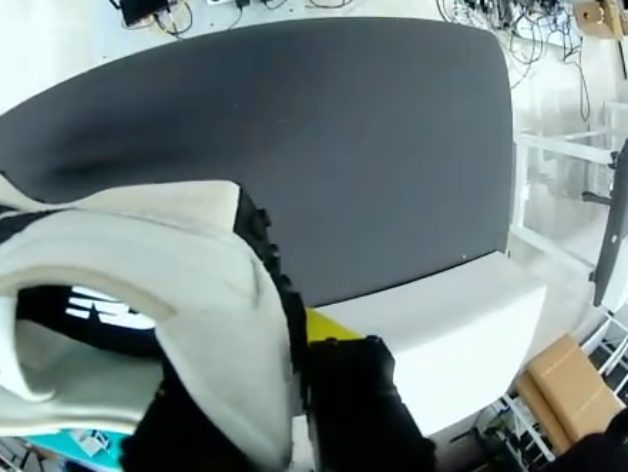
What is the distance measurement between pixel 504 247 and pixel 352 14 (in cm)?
99.9

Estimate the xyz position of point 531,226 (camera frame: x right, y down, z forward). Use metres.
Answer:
(1.343, -0.016, 1.483)

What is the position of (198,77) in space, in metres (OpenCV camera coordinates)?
(-0.137, -0.190, 0.307)

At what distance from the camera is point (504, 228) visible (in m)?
0.485

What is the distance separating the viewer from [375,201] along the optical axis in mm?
411

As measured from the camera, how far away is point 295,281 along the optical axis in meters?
0.435

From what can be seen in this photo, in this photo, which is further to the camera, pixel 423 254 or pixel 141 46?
pixel 141 46

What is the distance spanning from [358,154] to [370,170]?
0.028 m

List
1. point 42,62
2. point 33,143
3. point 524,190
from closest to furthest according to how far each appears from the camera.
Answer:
point 33,143
point 42,62
point 524,190

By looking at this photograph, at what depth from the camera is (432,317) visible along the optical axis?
1.270 feet

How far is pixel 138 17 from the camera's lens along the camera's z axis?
68.3 centimetres

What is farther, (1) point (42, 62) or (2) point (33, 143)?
(1) point (42, 62)

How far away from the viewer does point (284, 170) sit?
371 millimetres

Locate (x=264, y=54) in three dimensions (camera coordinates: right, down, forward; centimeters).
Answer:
(-5.6, -21.8, 31.2)

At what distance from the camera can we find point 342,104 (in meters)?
0.353

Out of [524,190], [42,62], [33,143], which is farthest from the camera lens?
[524,190]

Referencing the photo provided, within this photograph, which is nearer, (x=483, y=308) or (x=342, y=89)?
(x=342, y=89)

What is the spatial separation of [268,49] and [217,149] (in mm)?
141

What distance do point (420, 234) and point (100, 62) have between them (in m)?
1.142

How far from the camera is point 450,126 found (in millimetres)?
391

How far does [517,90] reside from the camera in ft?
3.916

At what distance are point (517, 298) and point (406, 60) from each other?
378mm

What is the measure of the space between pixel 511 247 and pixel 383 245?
5.269 feet
